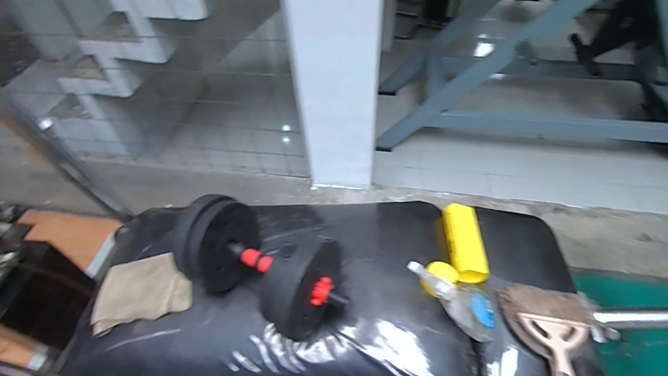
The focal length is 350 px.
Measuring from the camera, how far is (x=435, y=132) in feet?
7.715

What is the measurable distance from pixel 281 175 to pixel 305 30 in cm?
86.0

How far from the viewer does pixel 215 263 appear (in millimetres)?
699

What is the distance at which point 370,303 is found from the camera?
94.1 cm

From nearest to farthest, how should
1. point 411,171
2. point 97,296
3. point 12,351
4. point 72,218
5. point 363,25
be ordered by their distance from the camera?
1. point 97,296
2. point 363,25
3. point 12,351
4. point 72,218
5. point 411,171

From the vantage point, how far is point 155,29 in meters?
1.425

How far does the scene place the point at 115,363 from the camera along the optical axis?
0.754m

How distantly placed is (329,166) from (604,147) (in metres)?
1.833

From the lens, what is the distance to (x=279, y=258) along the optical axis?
2.004ft

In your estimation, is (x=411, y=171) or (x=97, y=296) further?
(x=411, y=171)

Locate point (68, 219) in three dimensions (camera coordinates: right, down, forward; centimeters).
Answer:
(-126.5, 15.2, 167.3)

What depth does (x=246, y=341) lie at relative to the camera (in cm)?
74.3

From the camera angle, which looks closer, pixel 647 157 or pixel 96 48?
pixel 96 48

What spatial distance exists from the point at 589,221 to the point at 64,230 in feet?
7.833

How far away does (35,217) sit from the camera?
173.7 centimetres

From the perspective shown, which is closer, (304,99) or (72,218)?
(304,99)

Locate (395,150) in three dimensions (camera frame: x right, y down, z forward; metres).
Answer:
(0.404, -0.243, 2.300)

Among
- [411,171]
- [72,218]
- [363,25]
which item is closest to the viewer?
[363,25]

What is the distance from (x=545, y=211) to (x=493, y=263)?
3.339 ft

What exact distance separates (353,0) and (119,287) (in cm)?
99.2

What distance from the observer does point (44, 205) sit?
5.829 feet

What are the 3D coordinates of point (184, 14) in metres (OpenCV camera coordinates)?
(-0.576, -0.666, 1.348)

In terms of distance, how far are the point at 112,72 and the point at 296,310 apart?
1.634 metres
